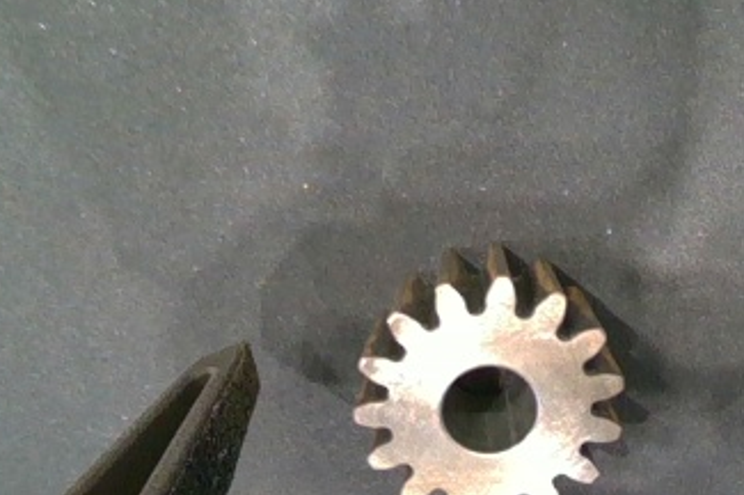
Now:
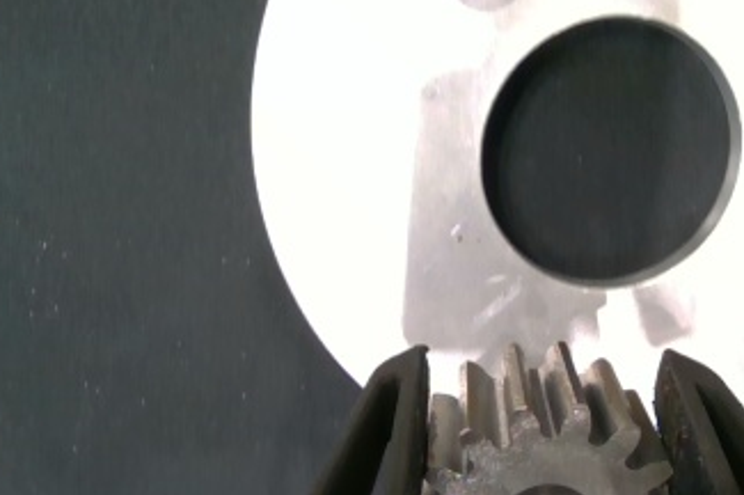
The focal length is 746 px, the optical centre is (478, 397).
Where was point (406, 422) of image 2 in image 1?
on the gripper
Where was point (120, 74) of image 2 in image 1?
out of view
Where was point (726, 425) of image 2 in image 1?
on the gripper
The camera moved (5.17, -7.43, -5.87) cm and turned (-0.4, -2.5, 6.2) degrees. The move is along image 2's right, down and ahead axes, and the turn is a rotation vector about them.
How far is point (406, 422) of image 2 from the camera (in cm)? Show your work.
In image 1: it moves with the camera, so can't triangulate
Estimated depth ≈ 10.3 cm
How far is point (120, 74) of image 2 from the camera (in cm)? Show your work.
In image 1: out of view, so can't triangulate
Estimated depth ≈ 14.0 cm
